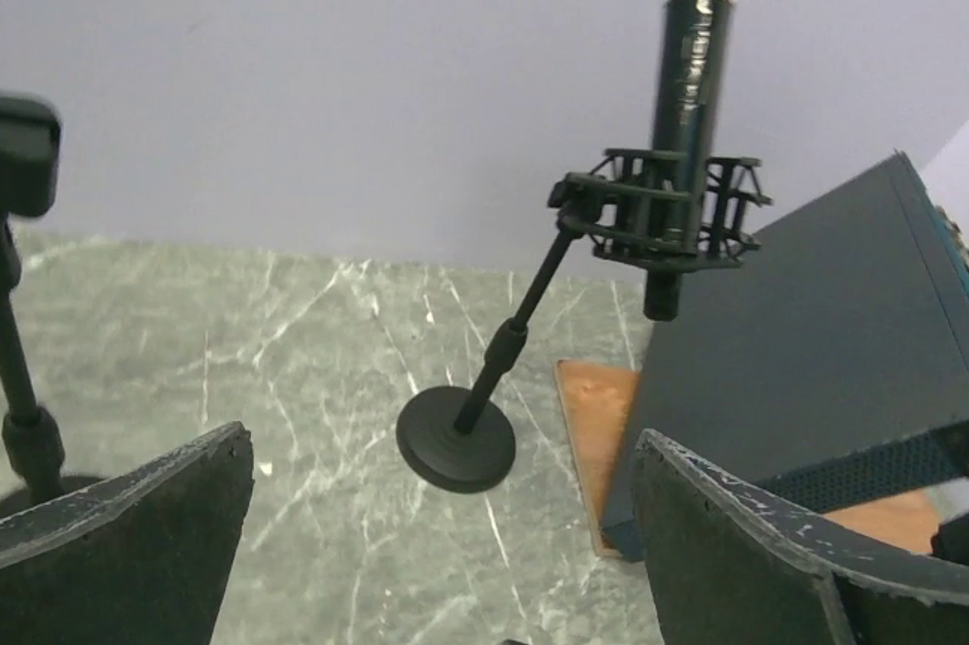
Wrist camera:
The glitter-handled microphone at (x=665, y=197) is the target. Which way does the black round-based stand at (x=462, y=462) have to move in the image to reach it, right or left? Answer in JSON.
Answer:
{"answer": "right"}
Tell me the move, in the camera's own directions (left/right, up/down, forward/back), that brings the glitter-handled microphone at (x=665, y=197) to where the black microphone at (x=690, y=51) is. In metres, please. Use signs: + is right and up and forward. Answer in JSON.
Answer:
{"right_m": 0.015, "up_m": 0.076, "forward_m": 0.005}
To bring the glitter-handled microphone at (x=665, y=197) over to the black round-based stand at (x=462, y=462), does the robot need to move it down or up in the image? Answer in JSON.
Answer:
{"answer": "down"}
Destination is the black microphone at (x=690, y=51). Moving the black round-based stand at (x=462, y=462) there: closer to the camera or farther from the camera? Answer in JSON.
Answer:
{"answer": "closer"}
